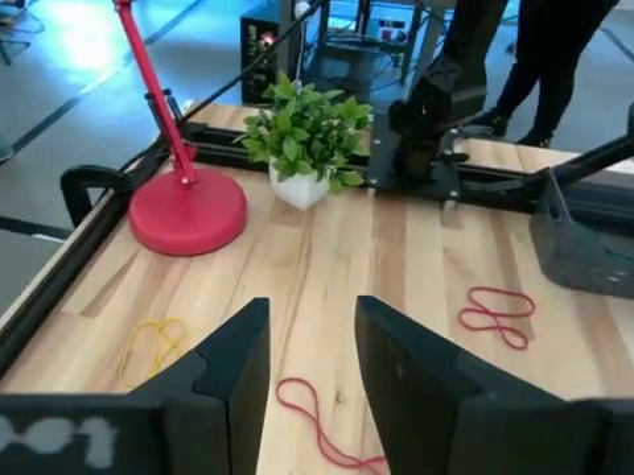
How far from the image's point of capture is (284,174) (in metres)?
0.486

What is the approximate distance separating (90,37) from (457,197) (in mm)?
3720

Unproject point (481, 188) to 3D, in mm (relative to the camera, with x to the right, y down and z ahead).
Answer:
(224, -68, 610)

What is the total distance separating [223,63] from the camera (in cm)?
308.3

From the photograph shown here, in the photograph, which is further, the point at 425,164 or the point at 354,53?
the point at 354,53

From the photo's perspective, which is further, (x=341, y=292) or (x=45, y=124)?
(x=45, y=124)

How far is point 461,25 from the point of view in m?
0.480

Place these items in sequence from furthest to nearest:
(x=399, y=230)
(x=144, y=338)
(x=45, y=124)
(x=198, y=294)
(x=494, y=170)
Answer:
1. (x=45, y=124)
2. (x=494, y=170)
3. (x=399, y=230)
4. (x=198, y=294)
5. (x=144, y=338)

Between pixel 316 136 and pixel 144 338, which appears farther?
pixel 316 136

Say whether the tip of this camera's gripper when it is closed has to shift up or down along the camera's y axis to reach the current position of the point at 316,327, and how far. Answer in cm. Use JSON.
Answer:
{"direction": "down", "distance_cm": 7.3}

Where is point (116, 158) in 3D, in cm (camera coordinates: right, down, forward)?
(-103.7, -40.8, 212.9)

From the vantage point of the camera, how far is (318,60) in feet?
8.779

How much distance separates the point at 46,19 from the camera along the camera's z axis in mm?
3541

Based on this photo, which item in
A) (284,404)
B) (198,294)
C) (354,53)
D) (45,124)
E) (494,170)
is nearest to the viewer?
(284,404)

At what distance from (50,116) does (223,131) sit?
7.485 ft

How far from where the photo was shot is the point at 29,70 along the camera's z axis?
9.159 feet

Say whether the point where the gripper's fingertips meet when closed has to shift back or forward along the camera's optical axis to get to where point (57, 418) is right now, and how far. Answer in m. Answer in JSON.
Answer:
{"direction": "back", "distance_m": 0.077}

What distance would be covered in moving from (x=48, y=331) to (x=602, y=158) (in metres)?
0.657

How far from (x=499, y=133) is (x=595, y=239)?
2.221 m

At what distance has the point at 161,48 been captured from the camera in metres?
3.206

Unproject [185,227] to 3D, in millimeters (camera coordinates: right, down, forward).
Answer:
(-156, -12, 494)

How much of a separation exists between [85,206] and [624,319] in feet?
2.186

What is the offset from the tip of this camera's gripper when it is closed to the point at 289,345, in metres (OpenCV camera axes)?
(-0.027, 0.086, 0.312)

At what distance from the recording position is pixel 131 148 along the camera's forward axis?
7.257ft

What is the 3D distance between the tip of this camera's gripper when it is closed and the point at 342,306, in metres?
0.359

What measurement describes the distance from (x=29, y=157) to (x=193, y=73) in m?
1.298

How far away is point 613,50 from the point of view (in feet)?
12.277
